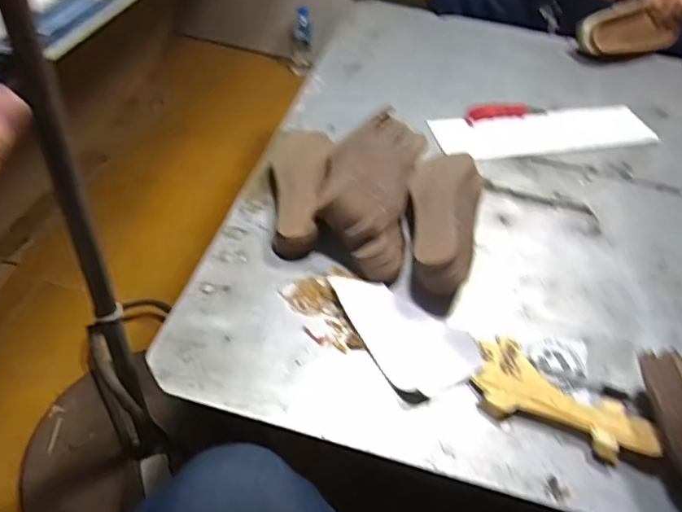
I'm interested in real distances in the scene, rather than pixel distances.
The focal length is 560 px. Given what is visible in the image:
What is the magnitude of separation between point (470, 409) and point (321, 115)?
55.6cm

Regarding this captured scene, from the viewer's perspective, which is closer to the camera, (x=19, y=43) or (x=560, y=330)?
(x=19, y=43)

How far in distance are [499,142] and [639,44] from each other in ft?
1.281

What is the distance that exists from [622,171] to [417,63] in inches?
17.91

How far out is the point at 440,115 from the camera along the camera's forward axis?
3.399ft

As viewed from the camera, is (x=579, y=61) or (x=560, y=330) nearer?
(x=560, y=330)

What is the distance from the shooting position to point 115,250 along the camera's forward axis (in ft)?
4.773

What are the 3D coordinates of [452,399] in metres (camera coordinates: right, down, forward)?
(0.122, 0.156, 0.611)

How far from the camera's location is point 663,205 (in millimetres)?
876

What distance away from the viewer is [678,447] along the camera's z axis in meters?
0.537

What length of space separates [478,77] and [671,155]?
0.391 m

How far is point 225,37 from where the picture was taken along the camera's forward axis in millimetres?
1871

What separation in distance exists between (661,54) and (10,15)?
3.955 feet

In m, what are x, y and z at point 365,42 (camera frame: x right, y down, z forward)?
(0.048, -0.427, 1.105)

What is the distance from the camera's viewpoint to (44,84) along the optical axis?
460 millimetres

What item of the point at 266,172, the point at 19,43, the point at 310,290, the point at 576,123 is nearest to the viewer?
the point at 19,43

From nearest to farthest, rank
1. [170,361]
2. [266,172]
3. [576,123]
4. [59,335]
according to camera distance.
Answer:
[170,361] < [266,172] < [576,123] < [59,335]

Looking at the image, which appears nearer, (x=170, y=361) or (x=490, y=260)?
(x=170, y=361)

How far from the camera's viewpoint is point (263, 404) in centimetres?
58.7

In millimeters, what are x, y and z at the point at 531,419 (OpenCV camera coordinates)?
(204, 175, 599)

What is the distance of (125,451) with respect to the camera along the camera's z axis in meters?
0.992

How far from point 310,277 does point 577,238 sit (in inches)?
15.50

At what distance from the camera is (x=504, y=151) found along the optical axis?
97.2 centimetres
